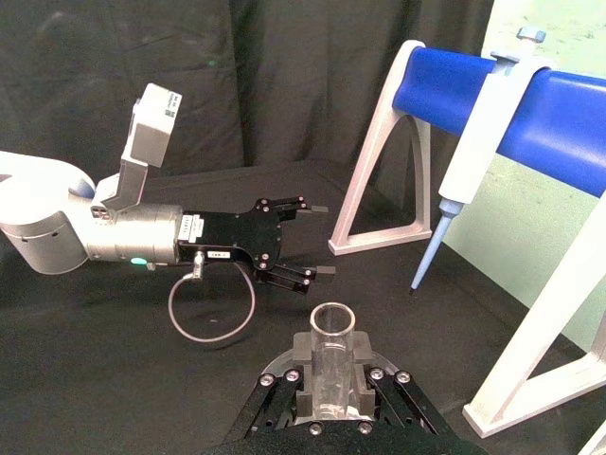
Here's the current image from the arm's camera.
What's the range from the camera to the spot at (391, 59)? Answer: Maybe 741 millimeters.
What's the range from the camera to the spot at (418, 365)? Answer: Maybe 375 millimeters.
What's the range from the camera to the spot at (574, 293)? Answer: Maybe 248 millimeters.
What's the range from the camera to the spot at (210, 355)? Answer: Maybe 375 millimeters.
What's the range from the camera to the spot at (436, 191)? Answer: Maybe 858 millimeters.
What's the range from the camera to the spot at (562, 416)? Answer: Maybe 329 millimeters.
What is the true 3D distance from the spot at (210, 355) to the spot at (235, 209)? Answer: Roughly 313 millimeters.
